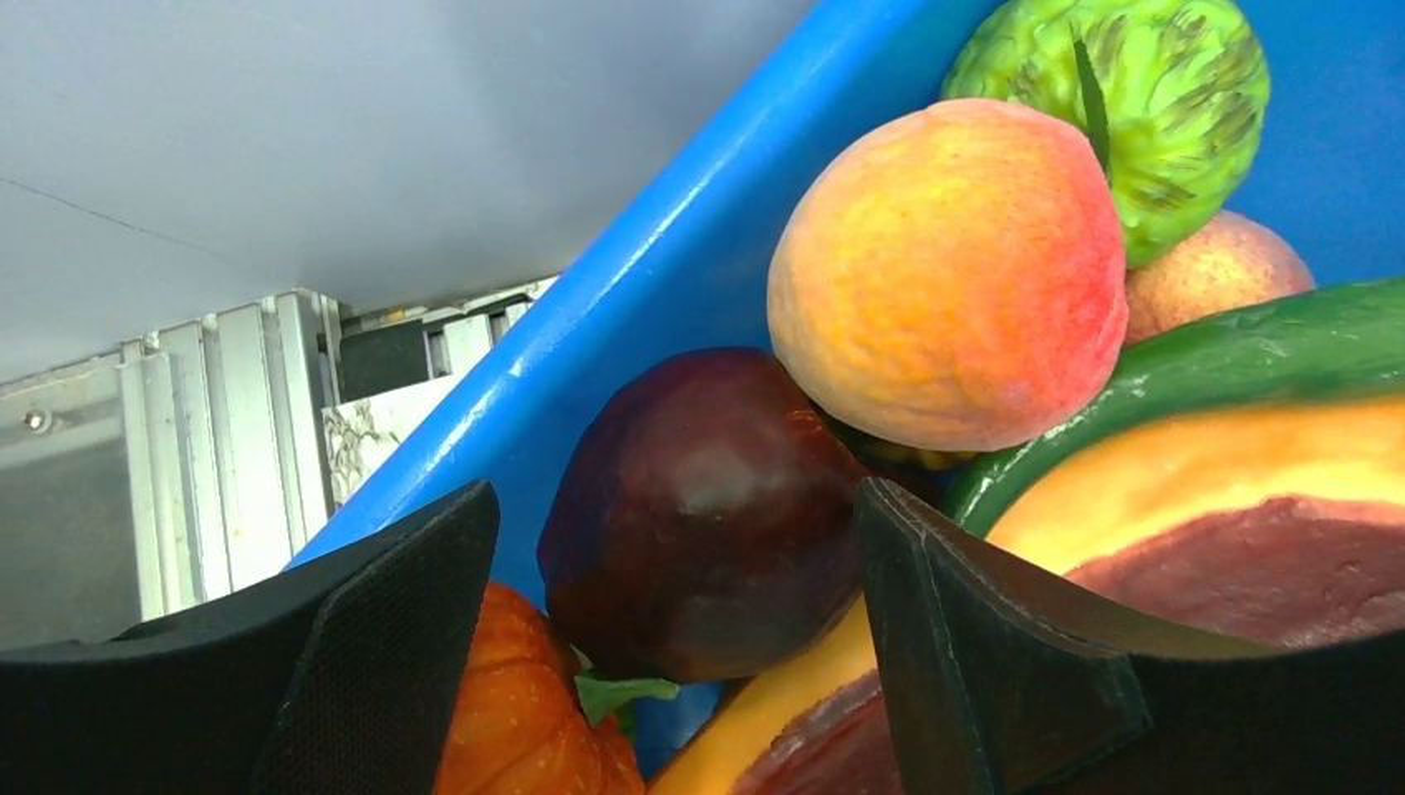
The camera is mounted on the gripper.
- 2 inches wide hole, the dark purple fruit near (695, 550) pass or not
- No.
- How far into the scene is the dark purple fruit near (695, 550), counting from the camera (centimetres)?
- 13.9 centimetres.
